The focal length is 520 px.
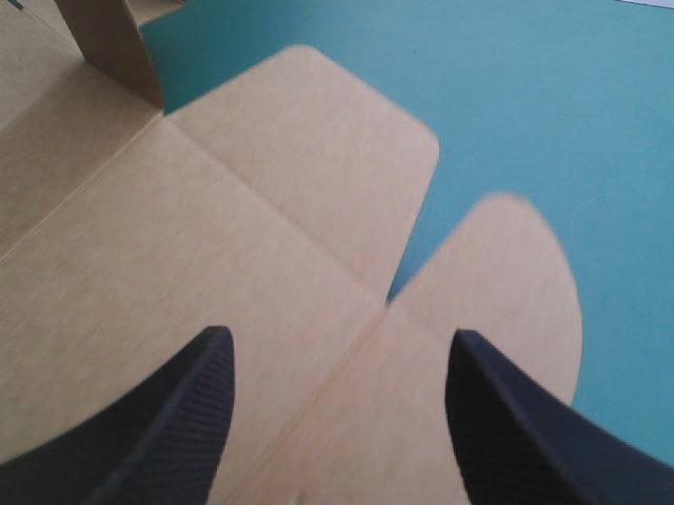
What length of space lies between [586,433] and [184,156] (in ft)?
1.204

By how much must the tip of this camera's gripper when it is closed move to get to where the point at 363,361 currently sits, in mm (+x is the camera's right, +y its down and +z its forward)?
(16, 52, 207)

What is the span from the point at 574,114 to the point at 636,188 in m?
0.089

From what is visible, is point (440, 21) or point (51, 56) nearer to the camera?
point (51, 56)

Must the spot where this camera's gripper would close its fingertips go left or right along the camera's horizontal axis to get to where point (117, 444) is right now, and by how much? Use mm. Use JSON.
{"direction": "left", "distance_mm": 31}

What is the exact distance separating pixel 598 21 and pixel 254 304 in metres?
0.476

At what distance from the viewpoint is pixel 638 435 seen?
318 millimetres

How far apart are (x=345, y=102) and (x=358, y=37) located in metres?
0.098

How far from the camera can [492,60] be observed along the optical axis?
0.508 m

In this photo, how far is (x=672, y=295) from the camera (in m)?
0.374

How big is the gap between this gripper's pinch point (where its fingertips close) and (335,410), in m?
0.203

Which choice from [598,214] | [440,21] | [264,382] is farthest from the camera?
[440,21]

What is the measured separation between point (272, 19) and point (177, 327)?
0.341m

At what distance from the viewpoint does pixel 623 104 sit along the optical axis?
0.484m

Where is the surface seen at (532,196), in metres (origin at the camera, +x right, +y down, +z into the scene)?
(0.157, -0.026, 0.418)

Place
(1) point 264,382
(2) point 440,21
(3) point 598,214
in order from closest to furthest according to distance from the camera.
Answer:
(1) point 264,382 → (3) point 598,214 → (2) point 440,21

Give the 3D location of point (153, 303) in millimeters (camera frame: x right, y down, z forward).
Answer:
(-117, 48, 334)

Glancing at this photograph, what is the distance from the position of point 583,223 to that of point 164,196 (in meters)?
0.317

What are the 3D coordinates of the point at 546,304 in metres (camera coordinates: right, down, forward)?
(0.146, 0.053, 0.364)

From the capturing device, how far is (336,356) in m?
0.329

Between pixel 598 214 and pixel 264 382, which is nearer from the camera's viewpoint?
pixel 264 382

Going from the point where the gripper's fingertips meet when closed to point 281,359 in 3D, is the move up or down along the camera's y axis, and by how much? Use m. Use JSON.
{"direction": "down", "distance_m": 0.049}

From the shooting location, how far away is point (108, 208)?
366mm

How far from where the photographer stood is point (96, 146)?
39.3 centimetres

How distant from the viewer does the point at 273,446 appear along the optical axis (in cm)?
29.7

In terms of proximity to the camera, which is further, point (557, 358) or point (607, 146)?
point (607, 146)

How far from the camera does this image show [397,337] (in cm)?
34.1
